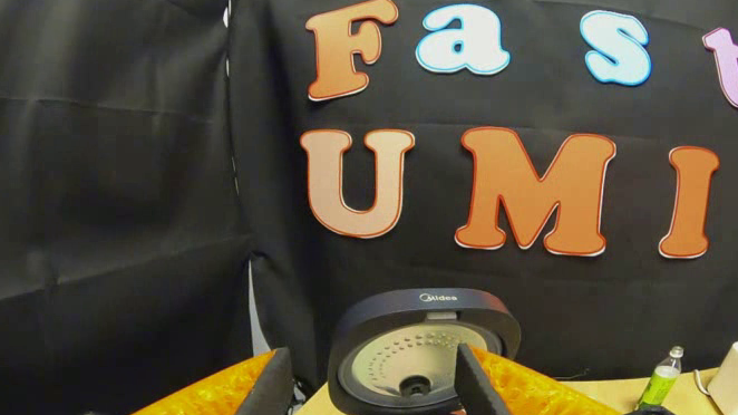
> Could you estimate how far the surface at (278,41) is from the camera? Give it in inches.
38.3 inches from the camera.
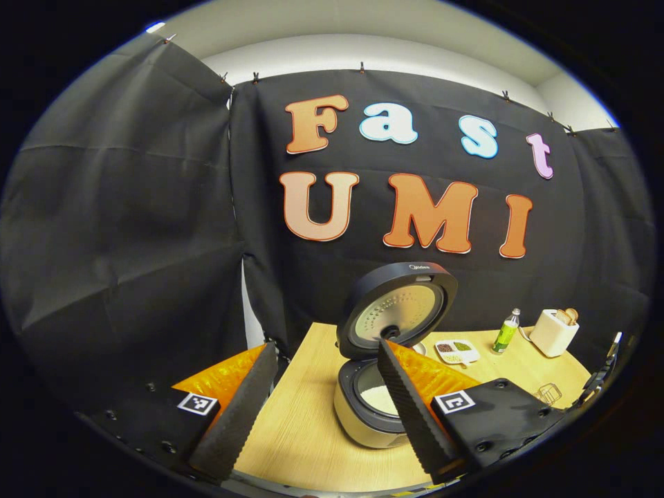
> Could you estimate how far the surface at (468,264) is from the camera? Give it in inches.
30.9 inches from the camera.
